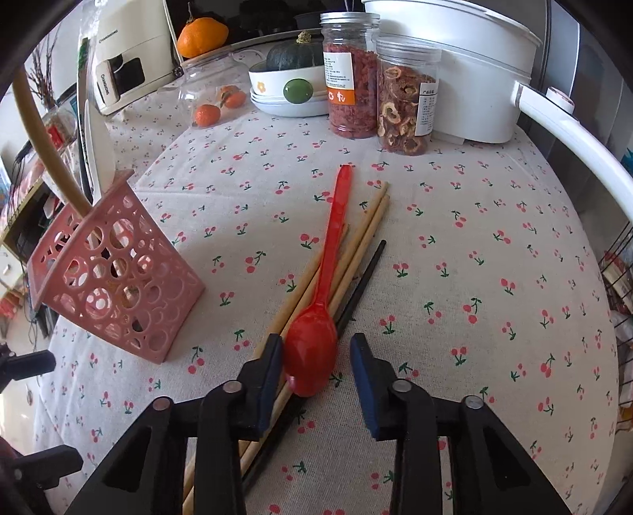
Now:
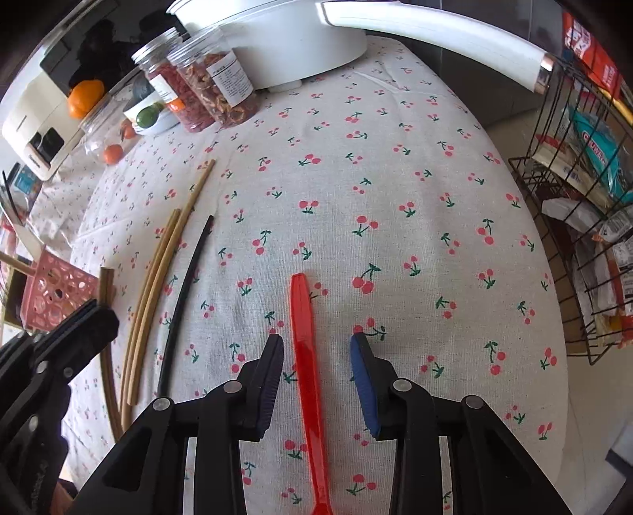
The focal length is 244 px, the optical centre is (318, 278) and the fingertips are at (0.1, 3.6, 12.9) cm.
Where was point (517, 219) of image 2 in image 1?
[610, 332]
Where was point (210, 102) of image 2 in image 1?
[395, 117]
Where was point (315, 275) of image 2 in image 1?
[519, 357]
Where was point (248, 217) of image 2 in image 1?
[453, 274]
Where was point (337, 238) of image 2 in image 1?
[530, 325]
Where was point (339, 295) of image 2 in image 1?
[532, 376]
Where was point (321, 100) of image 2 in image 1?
[489, 172]
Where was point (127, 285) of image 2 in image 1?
[236, 294]
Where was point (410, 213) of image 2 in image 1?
[567, 316]
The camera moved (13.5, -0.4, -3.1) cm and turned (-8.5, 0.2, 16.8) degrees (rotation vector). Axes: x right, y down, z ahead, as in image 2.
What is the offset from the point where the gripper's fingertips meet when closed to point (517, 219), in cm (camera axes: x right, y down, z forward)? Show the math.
Match in image 1: (610, 332)
Lens distortion: too large to triangulate
Estimated depth: about 12.1 cm
Right of the camera: about 13.5 cm
Down from the camera: about -4.0 cm
Offset = (right, down, depth) - fingertips = (13.5, -4.0, 12.1) - (0.1, 3.6, 12.9) = (13.4, -7.6, -0.8) cm
If I closed now, would that point be between the fingertips? no
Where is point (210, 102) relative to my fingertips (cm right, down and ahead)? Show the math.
Match in image 1: (395, 117)
Lens distortion: too large to triangulate
Estimated depth: about 18.9 cm
Right of the camera: about -11.5 cm
Down from the camera: about -18.6 cm
Offset = (right, down, depth) - fingertips = (-11.5, -18.6, 18.9) - (0.1, 3.6, 12.9) = (-11.6, -22.2, 6.0) cm
If I closed now, would that point be between the fingertips? no
